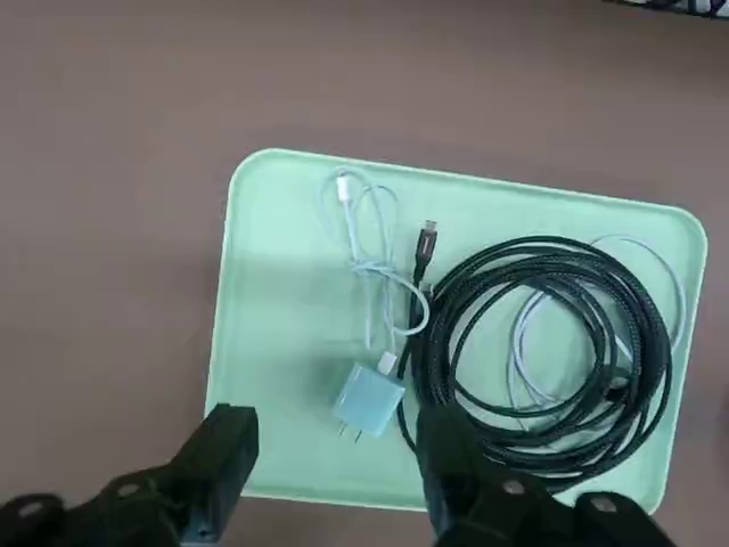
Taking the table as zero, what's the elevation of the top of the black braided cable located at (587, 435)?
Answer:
2.8 centimetres.
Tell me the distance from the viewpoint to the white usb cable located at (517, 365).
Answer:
35.3 centimetres.
